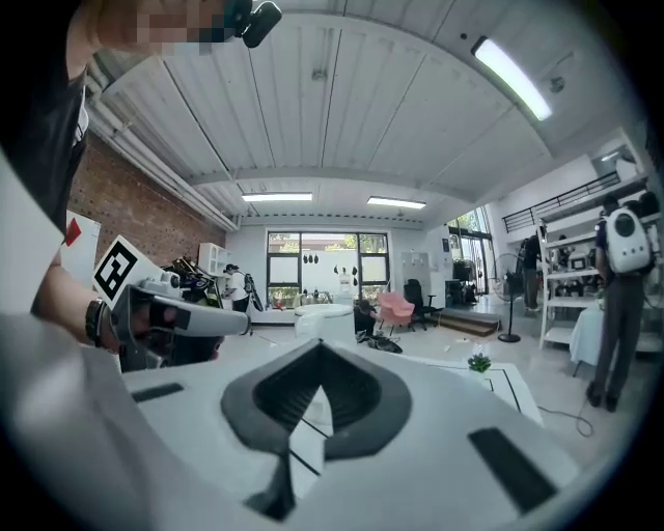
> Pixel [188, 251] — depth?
Estimated at 2.44 metres.
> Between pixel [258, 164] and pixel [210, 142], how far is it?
Around 0.79 metres.
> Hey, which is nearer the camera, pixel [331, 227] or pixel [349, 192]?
Pixel [349, 192] is nearer the lens.
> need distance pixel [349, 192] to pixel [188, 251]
That's roughly 3.35 metres.
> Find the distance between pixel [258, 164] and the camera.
Depth: 2.07 metres.
